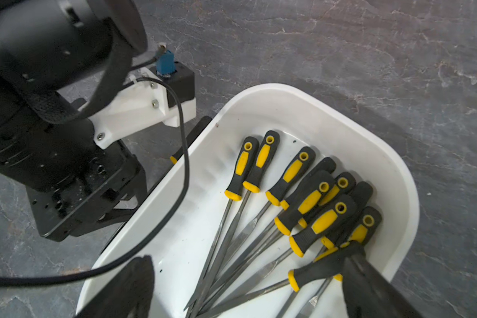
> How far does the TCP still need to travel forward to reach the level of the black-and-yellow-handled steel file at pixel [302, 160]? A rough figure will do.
0.14 m.
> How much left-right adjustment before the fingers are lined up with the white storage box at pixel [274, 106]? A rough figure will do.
Right 0.02 m.
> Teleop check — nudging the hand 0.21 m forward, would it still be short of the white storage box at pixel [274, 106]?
No.
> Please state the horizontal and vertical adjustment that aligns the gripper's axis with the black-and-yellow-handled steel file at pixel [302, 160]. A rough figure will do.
Right 0.05 m, then down 0.05 m.
